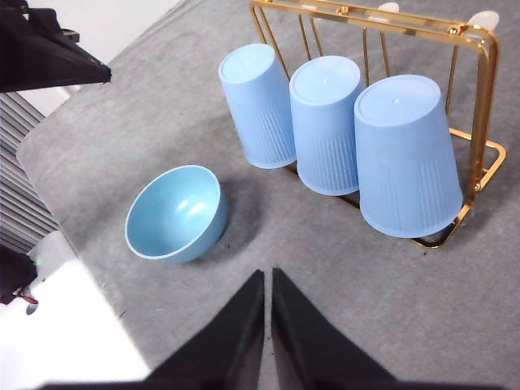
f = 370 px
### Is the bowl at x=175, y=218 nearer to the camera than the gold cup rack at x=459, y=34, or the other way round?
the gold cup rack

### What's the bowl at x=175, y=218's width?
4.7 inches

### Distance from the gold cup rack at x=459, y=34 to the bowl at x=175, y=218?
13.8 inches

